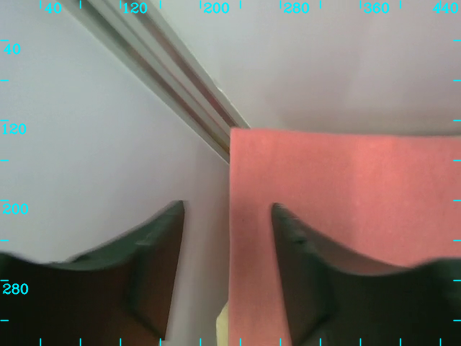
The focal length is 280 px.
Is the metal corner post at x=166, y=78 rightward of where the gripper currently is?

No.

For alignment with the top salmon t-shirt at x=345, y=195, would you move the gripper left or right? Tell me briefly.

Easy: right.

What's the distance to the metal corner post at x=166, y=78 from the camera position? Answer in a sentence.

The metal corner post at x=166, y=78 sits about 20.8 centimeters away.

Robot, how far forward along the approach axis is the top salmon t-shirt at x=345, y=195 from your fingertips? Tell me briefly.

Approximately 1.9 centimeters.

